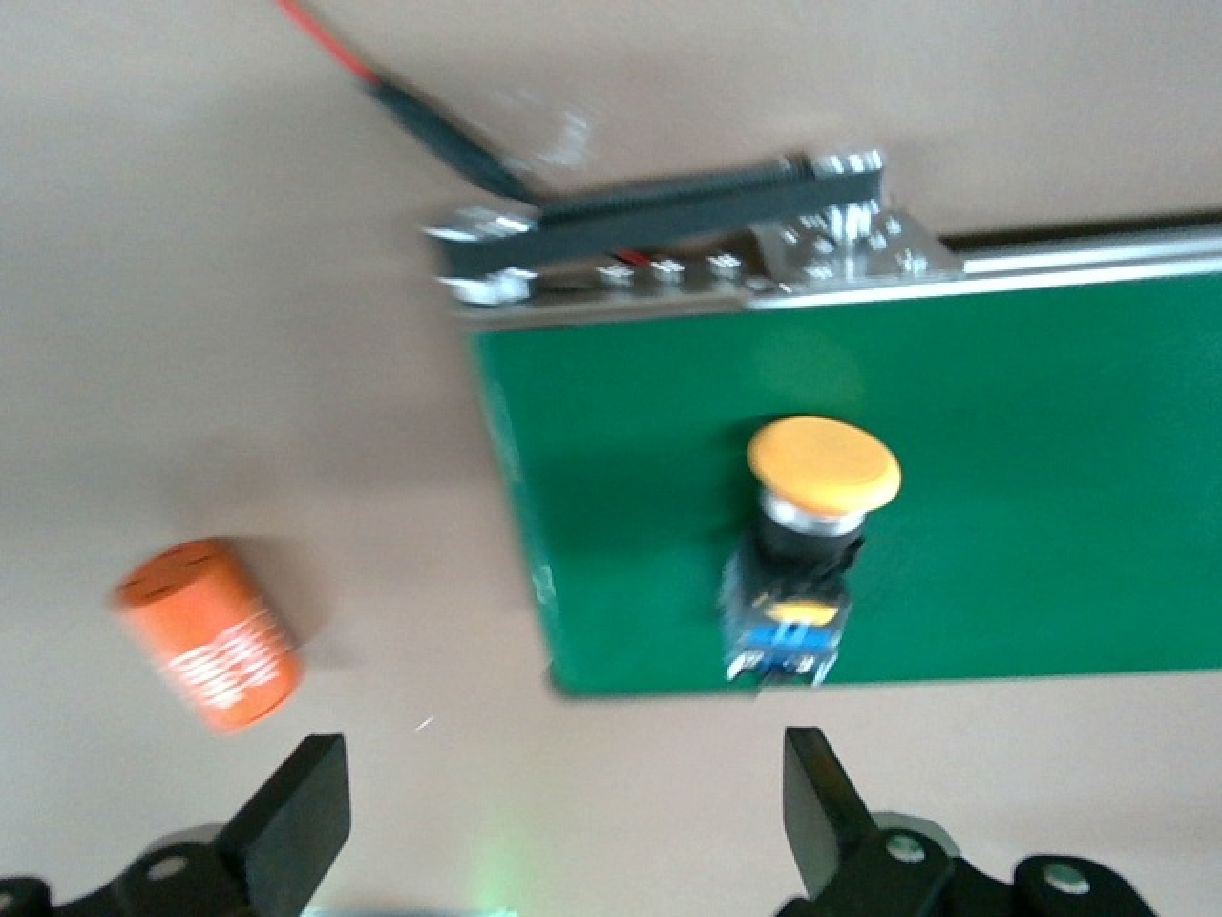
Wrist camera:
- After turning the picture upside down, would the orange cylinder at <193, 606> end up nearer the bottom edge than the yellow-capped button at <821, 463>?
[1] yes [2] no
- 2
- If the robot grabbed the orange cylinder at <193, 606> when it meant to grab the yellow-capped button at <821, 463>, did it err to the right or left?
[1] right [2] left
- 2
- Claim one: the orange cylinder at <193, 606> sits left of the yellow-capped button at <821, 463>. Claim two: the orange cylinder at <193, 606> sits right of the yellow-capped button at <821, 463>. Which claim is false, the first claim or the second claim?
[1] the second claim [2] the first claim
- 1
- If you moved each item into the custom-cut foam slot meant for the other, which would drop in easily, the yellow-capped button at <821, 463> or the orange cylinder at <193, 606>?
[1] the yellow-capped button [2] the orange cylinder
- 1
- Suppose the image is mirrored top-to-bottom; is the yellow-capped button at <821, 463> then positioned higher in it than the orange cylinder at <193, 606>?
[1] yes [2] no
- 2
